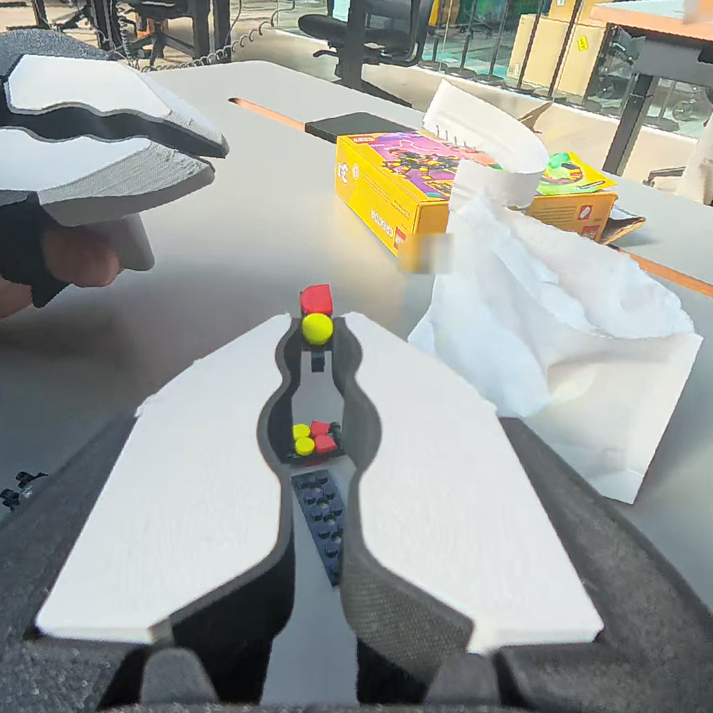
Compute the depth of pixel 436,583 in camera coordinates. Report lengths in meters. 0.068
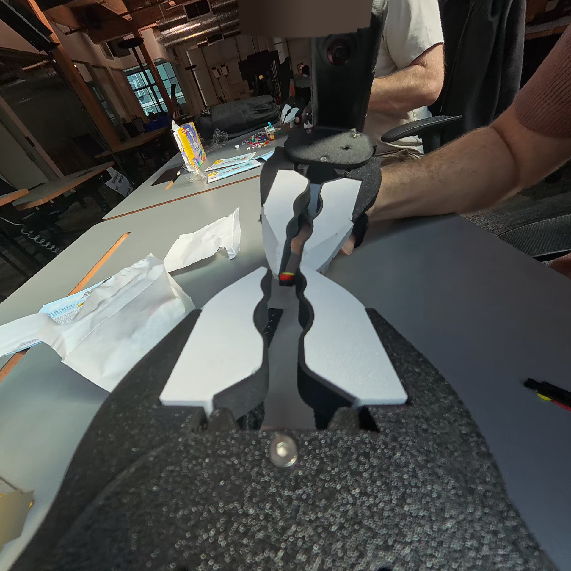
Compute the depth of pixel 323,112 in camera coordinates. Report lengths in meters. 0.197
